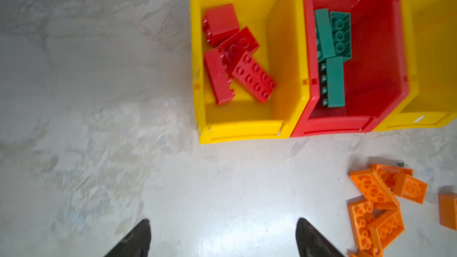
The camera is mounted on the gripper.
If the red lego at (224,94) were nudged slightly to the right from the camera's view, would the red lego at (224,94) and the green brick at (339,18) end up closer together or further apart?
Closer together

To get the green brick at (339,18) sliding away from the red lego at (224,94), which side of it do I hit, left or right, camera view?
Left

